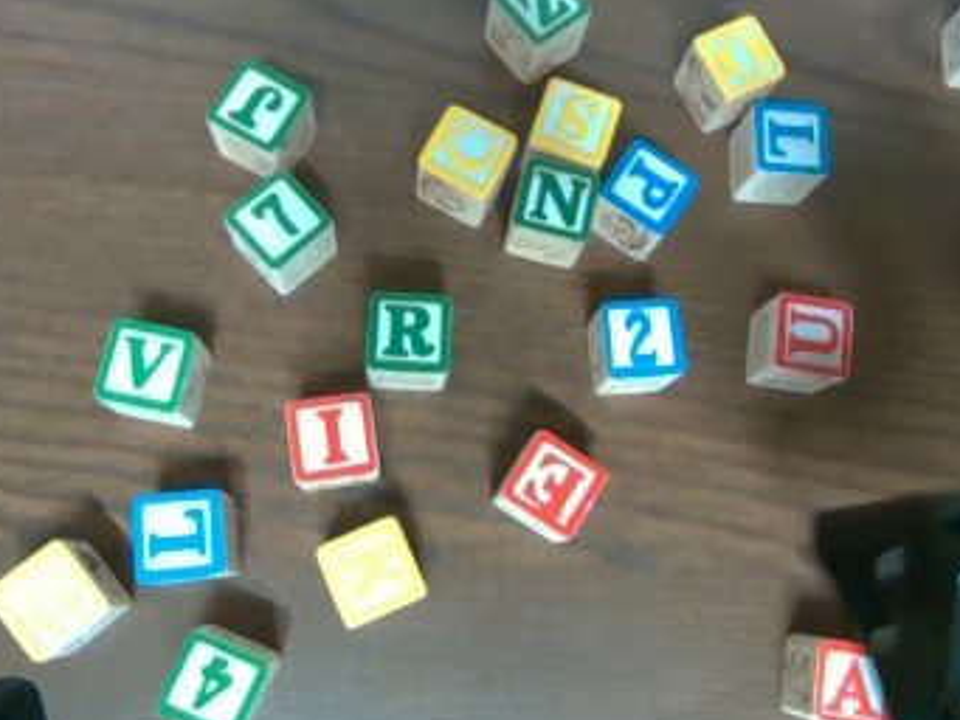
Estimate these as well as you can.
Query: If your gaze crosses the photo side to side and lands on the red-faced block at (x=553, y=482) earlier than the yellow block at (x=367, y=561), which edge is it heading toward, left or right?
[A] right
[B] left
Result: B
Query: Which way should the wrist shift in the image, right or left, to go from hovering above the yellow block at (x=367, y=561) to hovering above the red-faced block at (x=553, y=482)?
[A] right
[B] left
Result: A
